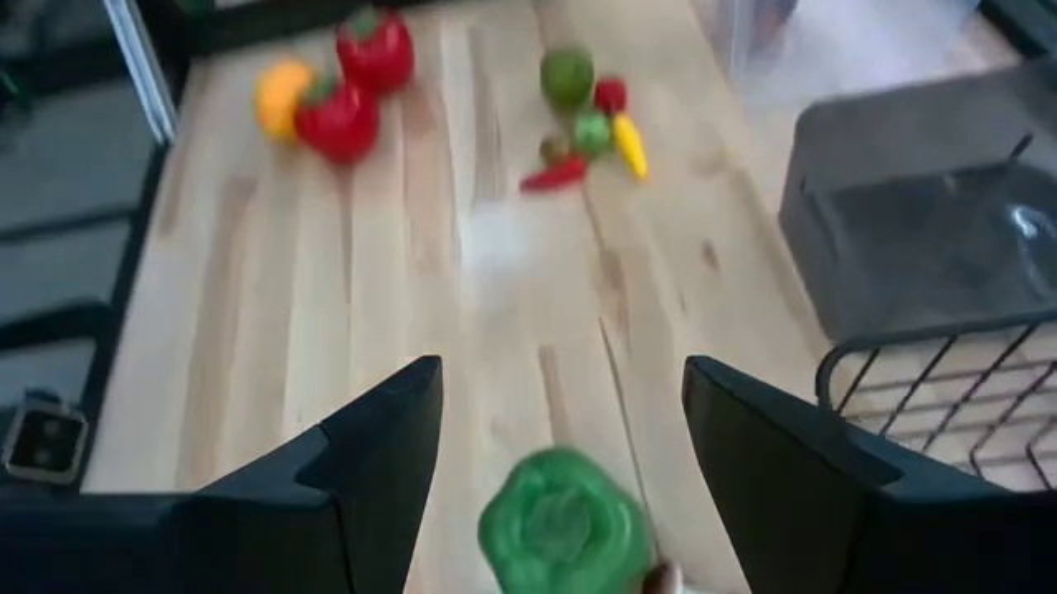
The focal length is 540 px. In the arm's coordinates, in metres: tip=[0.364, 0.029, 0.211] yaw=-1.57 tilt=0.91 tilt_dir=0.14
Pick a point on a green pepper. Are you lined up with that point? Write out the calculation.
Green pepper: pixel (564, 537)
Where the gripper would land if lowered straight down: (611, 505)
Gap right in the picture ≈ -0.021 m
Gap up in the picture ≈ -0.012 m
Picture right, in the arm's axes = (cos(yaw), sin(yaw)) = (cos(-1.57), sin(-1.57)) = (0.001, -1.000)
Picture up, in the arm's axes = (-sin(yaw), cos(yaw)) = (1.000, 0.001)
Move = gap right · picture right + gap up · picture up = -0.021 · (0.001, -1.000) + (-0.012) · (1.000, 0.001) = (-0.012, 0.021) m
Goal = tip + move = (0.364, 0.029) + (-0.012, 0.021) = (0.352, 0.050) m
Length of the move = √((-0.012)² + 0.021²) = 0.024 m
Lined up (within 0.02 m)? 0.024 ≥ 0.02, so no
